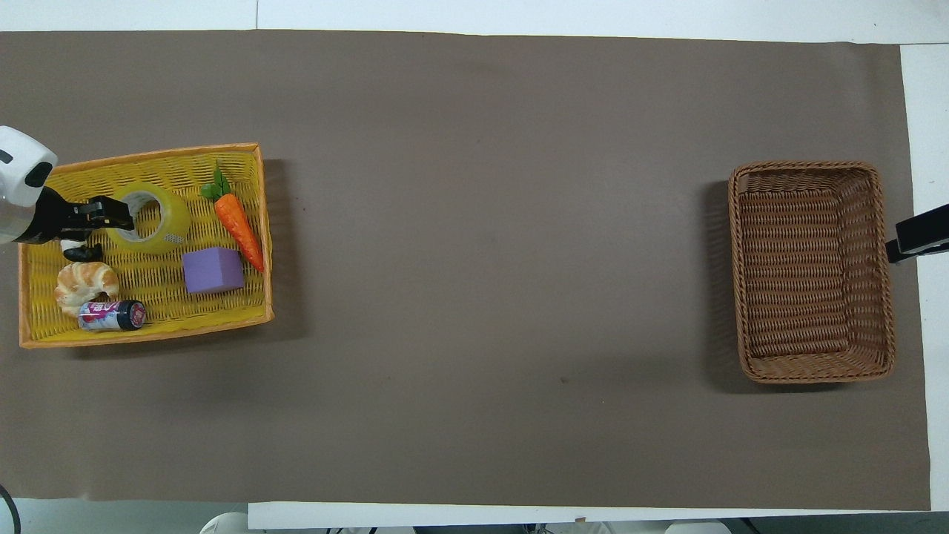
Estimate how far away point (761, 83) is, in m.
0.882
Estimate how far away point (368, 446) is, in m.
0.826
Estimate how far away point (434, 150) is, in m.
0.875
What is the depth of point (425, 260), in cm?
85.2
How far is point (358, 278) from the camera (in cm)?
84.9
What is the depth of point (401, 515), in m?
0.819
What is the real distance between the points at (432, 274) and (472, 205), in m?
0.135
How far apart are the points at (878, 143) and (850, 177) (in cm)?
12.5
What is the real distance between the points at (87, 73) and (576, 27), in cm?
85.6
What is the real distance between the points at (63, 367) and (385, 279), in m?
0.547
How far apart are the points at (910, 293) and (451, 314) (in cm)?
76.5
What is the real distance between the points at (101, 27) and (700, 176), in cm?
107.8
